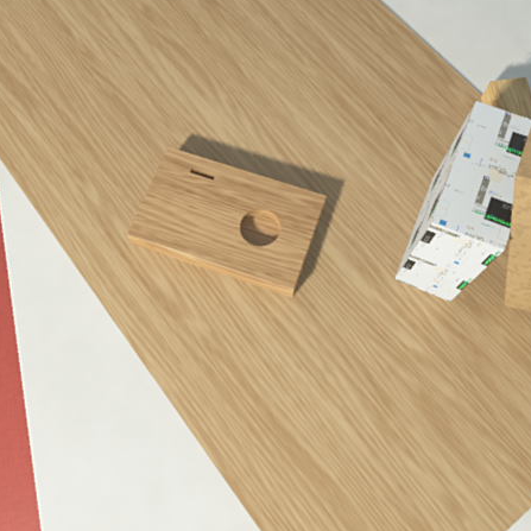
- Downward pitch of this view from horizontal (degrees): 70
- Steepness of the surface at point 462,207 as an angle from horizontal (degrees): 0
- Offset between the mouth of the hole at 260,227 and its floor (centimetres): 1.2
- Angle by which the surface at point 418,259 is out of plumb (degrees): 0
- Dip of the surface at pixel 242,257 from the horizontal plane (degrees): 0
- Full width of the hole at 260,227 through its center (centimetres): 3.2
